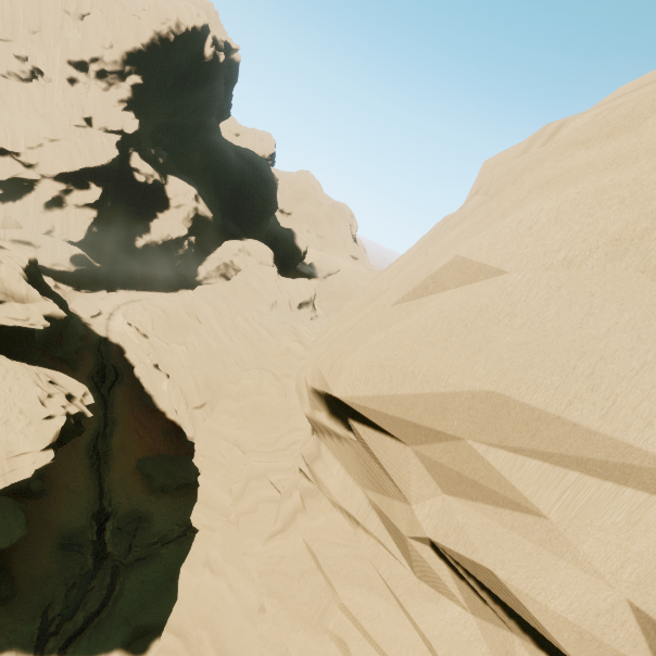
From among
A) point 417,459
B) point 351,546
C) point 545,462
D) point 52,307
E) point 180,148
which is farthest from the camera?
point 180,148

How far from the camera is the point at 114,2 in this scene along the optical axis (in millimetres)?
53485

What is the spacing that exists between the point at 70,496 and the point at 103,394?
1172 cm

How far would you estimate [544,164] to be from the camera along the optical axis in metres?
3.58

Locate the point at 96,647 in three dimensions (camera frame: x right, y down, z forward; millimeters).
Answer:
(-15252, 21088, 22995)

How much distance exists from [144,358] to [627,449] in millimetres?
49849

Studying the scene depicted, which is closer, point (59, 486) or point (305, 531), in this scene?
point (305, 531)

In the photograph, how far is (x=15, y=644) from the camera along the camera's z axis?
2193 cm

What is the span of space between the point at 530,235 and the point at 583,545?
8.56 ft

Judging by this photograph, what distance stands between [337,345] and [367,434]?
4.43 ft

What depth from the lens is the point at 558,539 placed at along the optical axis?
2758 mm

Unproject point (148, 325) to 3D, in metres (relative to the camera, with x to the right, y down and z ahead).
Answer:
(-23.36, -0.31, 45.64)

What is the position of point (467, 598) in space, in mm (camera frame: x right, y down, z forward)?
(1594, 3092, 3913)

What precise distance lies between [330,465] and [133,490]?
3574 cm

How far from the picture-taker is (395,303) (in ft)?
14.8

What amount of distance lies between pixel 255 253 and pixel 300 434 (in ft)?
203

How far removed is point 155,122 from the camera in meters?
62.6

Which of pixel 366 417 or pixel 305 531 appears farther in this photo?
pixel 305 531

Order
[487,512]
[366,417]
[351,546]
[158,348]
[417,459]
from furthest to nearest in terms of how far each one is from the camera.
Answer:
[158,348], [351,546], [366,417], [417,459], [487,512]

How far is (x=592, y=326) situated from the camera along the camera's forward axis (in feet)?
8.54

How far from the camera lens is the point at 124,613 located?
82.9 feet

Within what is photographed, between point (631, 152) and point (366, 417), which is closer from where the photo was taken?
point (631, 152)

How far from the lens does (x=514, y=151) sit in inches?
216
